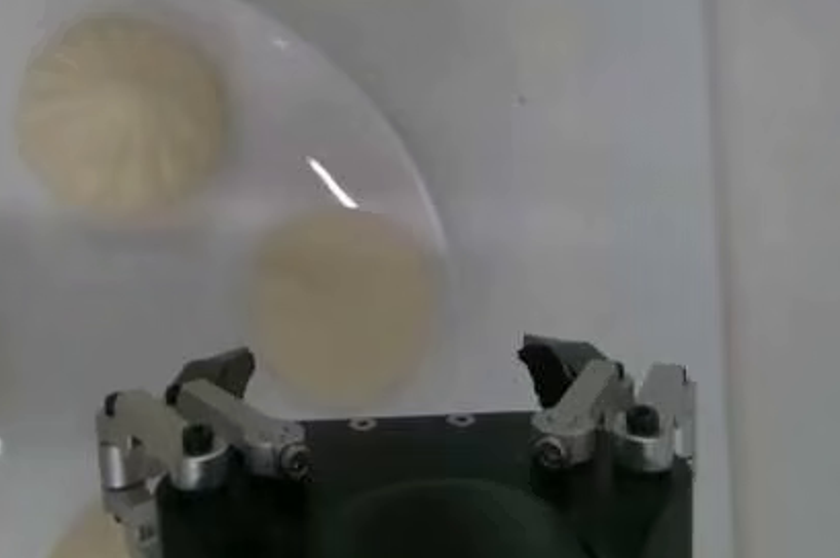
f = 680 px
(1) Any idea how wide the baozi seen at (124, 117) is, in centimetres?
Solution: Around 8.4 centimetres across.
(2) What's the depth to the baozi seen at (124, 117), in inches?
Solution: I'd say 11.1 inches.
